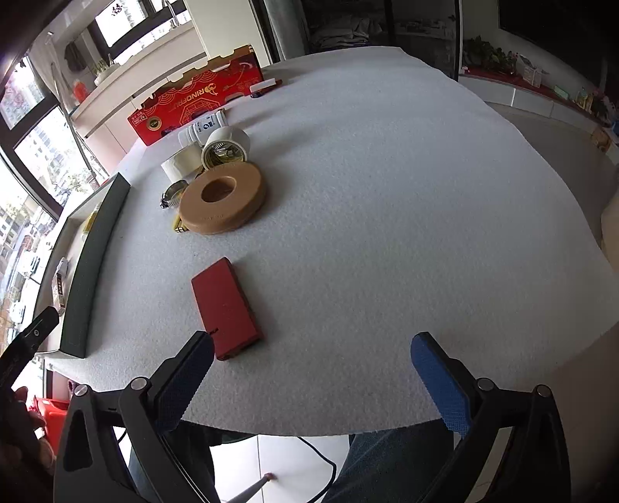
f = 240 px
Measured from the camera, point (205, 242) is 19.0 cm away.
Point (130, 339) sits 15.8 cm from the camera.
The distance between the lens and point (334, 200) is 18.2 cm.
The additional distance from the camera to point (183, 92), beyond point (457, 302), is 19.1 cm.
